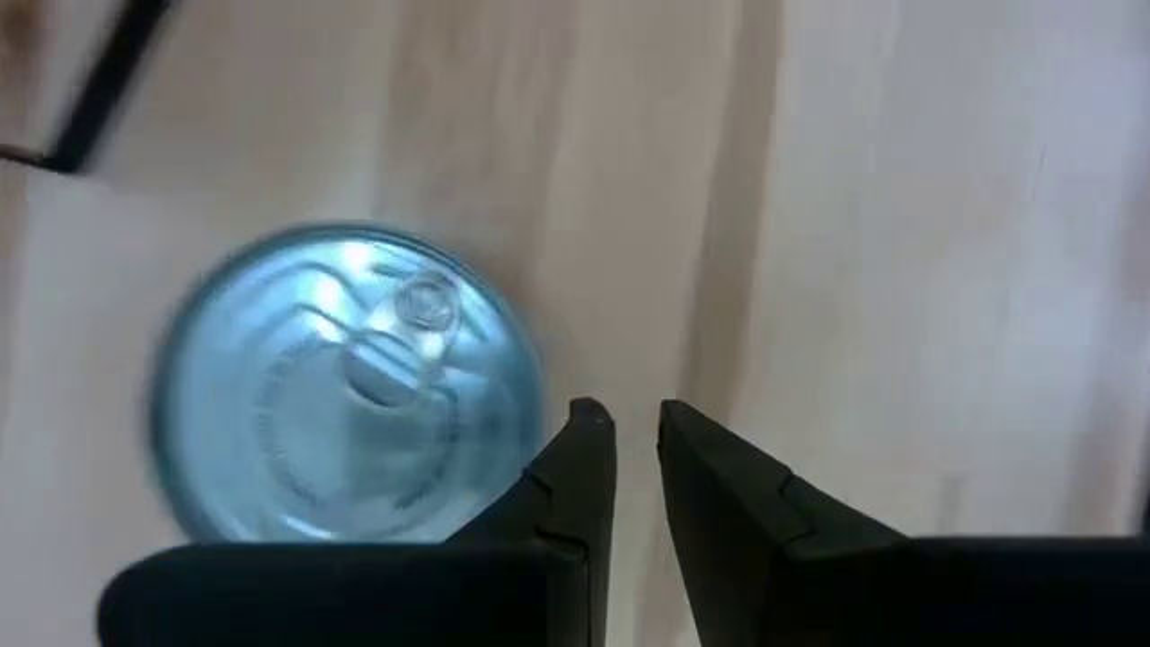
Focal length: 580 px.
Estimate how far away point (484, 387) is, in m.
0.143
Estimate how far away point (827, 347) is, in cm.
15.7
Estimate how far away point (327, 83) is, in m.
0.147
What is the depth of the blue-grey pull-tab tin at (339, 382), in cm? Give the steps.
Physical size ≈ 9.6 cm
Edges: (151, 382), (539, 382)
Size in pixels = 539 - 151 = 388 px
Depth = focal length × physical size / size in pixels = 580 × 9.6 / 388 = 14.4 cm
